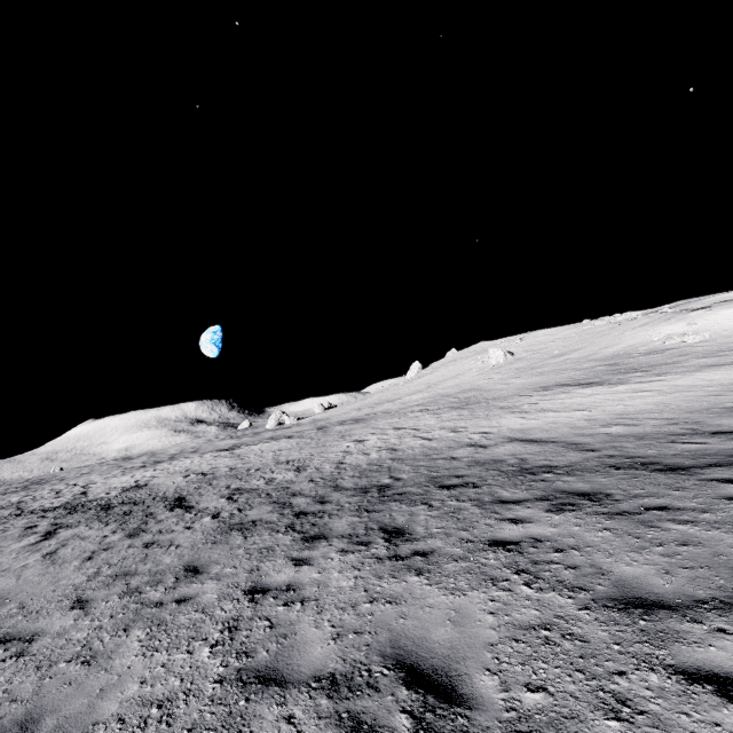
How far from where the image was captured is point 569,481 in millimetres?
8719

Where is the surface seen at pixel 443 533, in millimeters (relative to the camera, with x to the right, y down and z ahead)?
(1476, 3181, 6996)

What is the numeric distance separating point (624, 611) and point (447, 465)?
8.87 metres

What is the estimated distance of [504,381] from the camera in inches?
1441

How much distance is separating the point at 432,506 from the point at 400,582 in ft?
11.3

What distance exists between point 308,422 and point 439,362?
95.7 ft

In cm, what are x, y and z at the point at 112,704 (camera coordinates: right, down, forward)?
(-273, 365, 395)

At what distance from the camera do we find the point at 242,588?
621cm

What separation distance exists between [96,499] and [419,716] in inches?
947

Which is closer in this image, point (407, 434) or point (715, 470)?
point (715, 470)

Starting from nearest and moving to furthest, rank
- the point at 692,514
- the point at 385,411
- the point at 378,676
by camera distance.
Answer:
the point at 378,676, the point at 692,514, the point at 385,411

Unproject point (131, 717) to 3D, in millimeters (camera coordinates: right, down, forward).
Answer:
(-2387, 3560, 3717)

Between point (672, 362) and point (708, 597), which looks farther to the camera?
point (672, 362)

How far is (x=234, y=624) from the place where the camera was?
5105 mm

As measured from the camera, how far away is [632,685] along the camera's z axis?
3053mm

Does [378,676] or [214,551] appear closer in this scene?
[378,676]

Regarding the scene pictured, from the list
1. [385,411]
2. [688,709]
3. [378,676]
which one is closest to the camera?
[688,709]

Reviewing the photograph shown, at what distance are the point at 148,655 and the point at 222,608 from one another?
1.08 m

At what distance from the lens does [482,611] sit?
441 centimetres

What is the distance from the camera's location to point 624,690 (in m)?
3.02

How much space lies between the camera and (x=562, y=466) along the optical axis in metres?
10.1

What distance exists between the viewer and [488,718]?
9.81ft

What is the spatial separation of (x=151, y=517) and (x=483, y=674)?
1356cm
